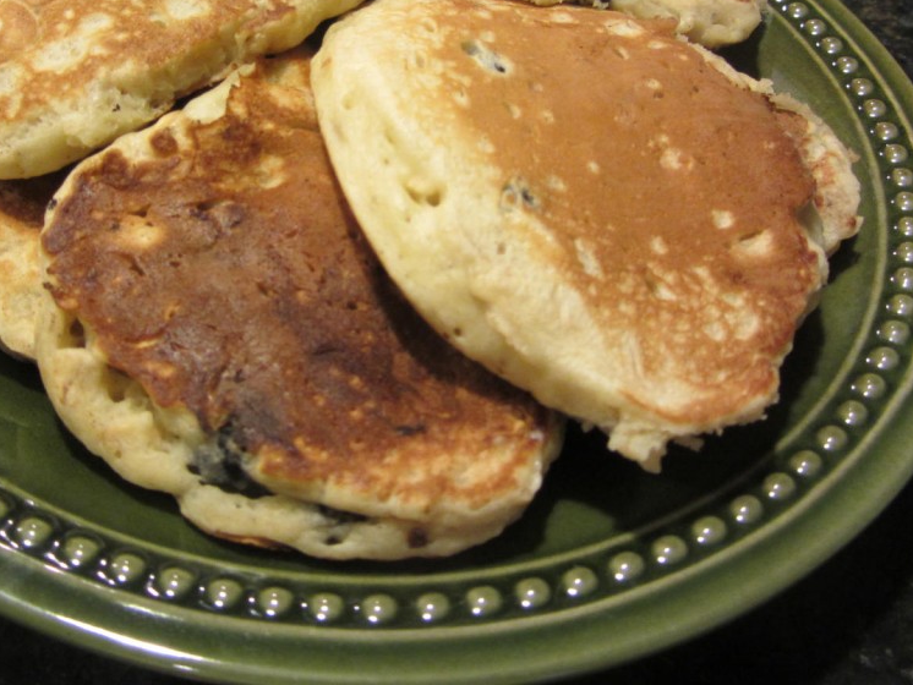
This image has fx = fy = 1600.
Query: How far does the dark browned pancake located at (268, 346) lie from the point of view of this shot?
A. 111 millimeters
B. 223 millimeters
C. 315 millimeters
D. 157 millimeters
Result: C
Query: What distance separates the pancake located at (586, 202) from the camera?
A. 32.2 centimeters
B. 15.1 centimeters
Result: A
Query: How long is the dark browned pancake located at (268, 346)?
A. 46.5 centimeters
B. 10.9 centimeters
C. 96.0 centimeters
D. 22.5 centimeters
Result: B
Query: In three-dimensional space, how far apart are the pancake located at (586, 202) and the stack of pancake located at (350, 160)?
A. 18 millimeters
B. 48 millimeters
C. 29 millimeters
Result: B
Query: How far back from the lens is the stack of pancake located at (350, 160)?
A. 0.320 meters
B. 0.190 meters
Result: A
